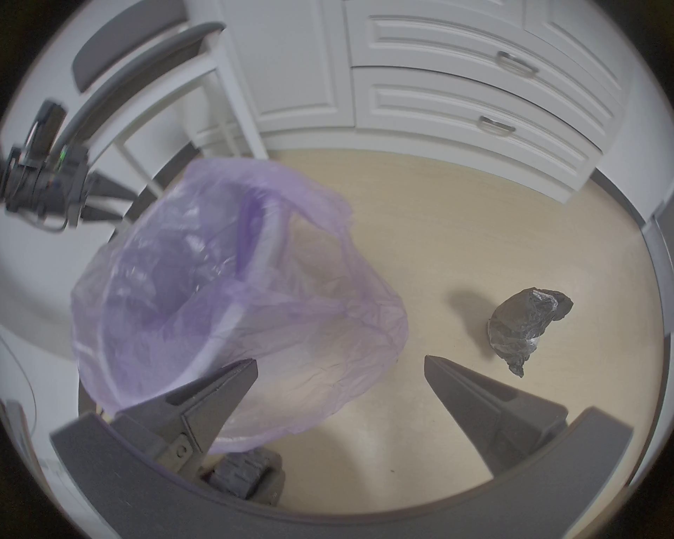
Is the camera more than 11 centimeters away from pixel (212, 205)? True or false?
true
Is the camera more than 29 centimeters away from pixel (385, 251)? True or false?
true
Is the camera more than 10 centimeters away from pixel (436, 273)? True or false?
true
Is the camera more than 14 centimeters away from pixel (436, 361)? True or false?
false
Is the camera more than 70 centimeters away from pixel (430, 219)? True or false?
false
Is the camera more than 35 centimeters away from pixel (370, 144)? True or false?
true
